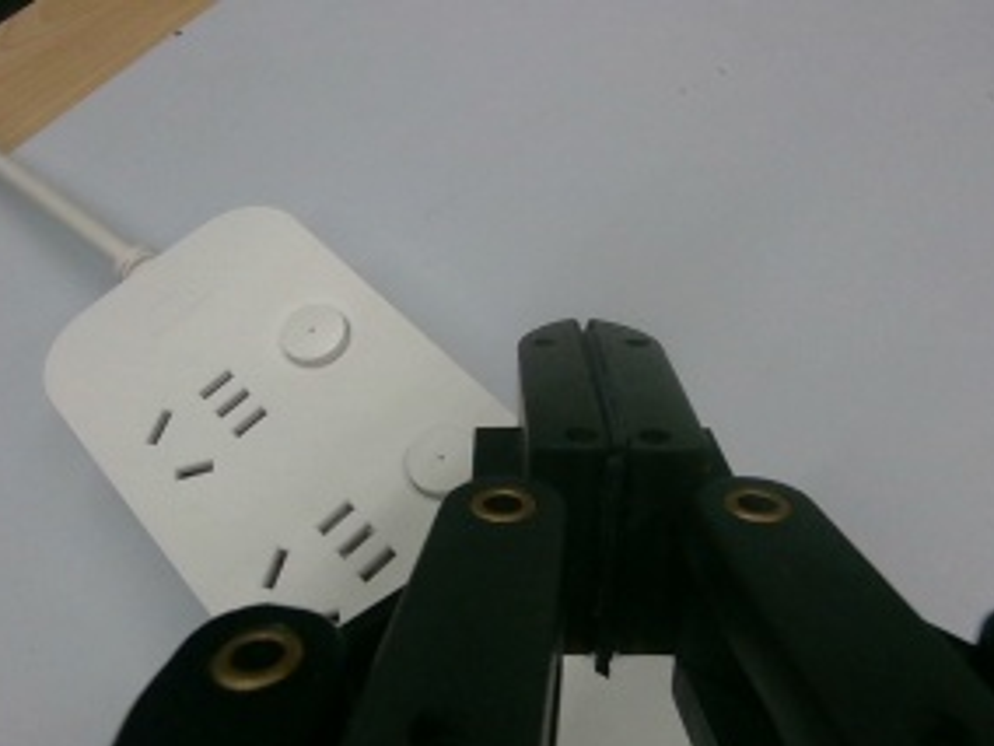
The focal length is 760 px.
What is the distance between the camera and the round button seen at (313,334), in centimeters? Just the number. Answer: 16.1
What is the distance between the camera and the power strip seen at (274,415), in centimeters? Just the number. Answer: 15.6
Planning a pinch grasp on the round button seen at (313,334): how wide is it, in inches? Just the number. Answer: 0.6
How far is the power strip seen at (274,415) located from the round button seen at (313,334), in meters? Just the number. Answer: 0.019
